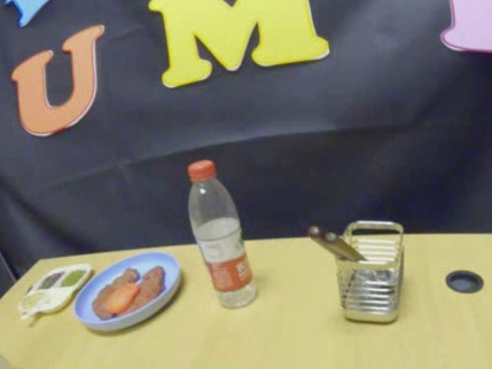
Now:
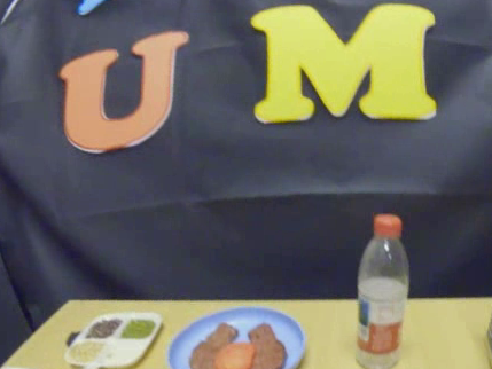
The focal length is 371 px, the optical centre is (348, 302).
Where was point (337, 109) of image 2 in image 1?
[232, 64]
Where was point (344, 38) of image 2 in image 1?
[230, 1]
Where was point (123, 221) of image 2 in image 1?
[75, 189]
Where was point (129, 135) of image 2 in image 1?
[68, 117]
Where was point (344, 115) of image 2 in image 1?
[239, 68]
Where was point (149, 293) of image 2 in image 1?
[98, 247]
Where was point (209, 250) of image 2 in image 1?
[142, 205]
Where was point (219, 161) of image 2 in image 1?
[139, 126]
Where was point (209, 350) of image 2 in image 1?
[108, 291]
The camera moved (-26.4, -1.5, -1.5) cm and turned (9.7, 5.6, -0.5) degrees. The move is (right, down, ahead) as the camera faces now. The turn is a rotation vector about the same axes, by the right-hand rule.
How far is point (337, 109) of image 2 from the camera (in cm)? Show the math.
Match in image 1: (232, 64)
Lens distortion: too large to triangulate
Depth ≈ 63.0 cm
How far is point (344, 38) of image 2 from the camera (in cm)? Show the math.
Match in image 1: (230, 1)
Lens distortion: too large to triangulate
Depth ≈ 53.8 cm
